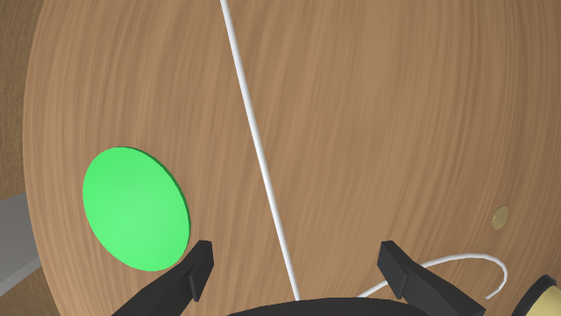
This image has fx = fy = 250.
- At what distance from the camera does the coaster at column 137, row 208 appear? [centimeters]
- The camera sees the coaster at column 137, row 208 at a depth of 14.4 cm.
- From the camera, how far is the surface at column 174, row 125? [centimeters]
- From the viewpoint of this photo, the surface at column 174, row 125 is 13.8 cm away.
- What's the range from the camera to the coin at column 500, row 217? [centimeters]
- In this image, the depth of the coin at column 500, row 217 is roughly 14.5 cm.
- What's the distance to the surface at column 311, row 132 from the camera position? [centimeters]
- The distance between the camera and the surface at column 311, row 132 comes out to 13.8 cm.
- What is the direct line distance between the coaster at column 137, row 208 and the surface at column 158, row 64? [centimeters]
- The straight-line distance between the coaster at column 137, row 208 and the surface at column 158, row 64 is 9.4 cm.
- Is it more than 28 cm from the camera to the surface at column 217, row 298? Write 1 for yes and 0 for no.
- 0
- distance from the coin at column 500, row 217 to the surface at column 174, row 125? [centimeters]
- Measured in 3D, the distance from the coin at column 500, row 217 to the surface at column 174, row 125 is 25.8 cm.
